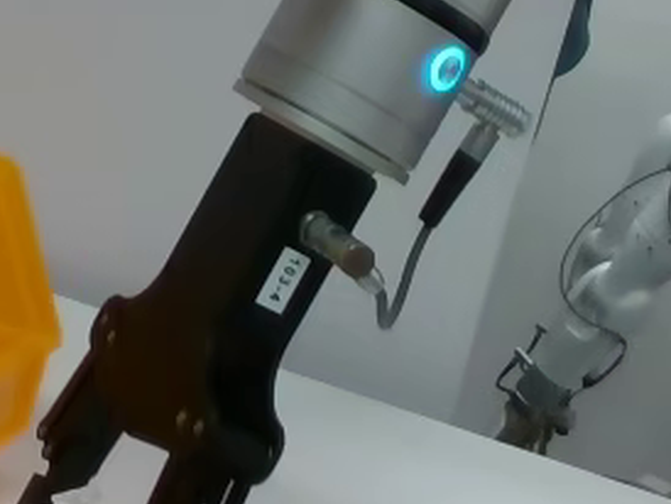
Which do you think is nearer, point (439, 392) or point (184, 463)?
point (184, 463)

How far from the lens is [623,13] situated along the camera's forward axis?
2440 millimetres

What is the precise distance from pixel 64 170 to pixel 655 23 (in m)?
1.743

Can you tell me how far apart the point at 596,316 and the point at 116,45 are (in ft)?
4.136

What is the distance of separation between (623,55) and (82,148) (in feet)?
5.670

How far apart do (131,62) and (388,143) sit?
1.485ft

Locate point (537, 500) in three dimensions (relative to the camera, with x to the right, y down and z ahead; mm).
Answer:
(94, 117, 733)

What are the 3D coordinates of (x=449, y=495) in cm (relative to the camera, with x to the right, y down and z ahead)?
(5.1, 11.0, 70.1)

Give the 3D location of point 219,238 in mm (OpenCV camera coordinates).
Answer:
(-33, -4, 423)

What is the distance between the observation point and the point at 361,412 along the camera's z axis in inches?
30.78

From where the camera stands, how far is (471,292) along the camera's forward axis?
34.26 inches

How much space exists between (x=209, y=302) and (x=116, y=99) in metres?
0.454

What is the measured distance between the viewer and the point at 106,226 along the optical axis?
86.6cm

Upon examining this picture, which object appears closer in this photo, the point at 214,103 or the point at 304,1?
the point at 304,1

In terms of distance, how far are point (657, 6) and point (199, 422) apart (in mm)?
2143

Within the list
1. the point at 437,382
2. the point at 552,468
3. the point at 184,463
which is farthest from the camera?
the point at 437,382

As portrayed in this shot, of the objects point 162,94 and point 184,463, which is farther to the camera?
point 162,94

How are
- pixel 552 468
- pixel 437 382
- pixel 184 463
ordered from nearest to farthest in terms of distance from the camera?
pixel 184 463 → pixel 552 468 → pixel 437 382

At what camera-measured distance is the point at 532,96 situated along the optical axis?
33.47 inches

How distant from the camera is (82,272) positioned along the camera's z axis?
34.33 inches

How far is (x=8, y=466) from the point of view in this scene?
1.921ft

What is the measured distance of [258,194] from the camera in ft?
1.382

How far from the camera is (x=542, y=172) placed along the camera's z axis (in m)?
2.500
